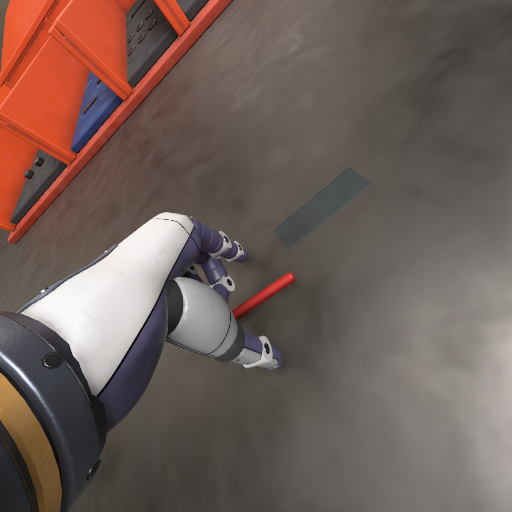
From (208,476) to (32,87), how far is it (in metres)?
1.002

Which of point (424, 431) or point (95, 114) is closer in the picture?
point (424, 431)

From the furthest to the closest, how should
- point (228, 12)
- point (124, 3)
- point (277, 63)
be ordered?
point (124, 3), point (228, 12), point (277, 63)

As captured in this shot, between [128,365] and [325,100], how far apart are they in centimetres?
28.5

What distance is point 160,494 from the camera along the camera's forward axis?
0.186 meters

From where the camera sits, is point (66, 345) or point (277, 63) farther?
point (277, 63)

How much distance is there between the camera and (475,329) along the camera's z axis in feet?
0.406

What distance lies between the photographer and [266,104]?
0.297 meters

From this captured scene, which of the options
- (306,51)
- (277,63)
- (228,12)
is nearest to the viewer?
(306,51)

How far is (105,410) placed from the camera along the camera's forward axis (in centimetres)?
6.2

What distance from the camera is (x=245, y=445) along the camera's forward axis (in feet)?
0.541

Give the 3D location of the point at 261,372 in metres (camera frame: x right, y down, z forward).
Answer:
(0.004, 0.089, 0.177)

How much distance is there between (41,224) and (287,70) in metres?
0.791

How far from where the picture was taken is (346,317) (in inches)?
6.27

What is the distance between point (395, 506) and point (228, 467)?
0.346ft

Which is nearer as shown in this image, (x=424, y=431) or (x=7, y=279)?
(x=424, y=431)

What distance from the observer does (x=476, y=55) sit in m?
0.175

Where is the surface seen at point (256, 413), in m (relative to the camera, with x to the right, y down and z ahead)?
(0.000, 0.115, 0.169)

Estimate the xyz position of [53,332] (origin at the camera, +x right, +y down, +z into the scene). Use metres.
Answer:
(-0.053, 0.020, 0.060)

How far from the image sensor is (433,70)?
19.0cm

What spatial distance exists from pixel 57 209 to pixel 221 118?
594 millimetres

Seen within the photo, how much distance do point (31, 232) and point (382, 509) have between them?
985mm

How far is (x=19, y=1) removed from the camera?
116.7cm
